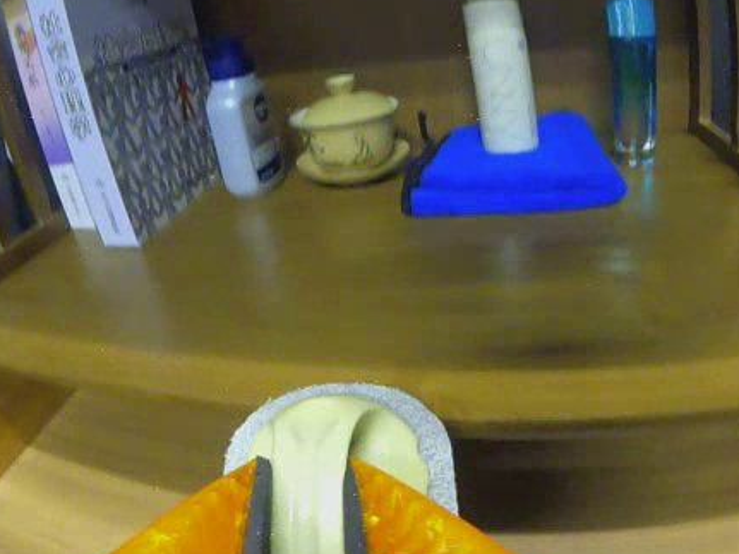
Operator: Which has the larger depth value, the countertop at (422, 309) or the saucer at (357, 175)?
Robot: The saucer.
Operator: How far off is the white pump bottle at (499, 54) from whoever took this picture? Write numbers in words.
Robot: Three hundred fifty-seven millimetres.
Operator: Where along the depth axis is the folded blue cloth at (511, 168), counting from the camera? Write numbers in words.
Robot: Three hundred forty-five millimetres.
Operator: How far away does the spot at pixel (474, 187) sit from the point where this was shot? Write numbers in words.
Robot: Three hundred thirty-nine millimetres.
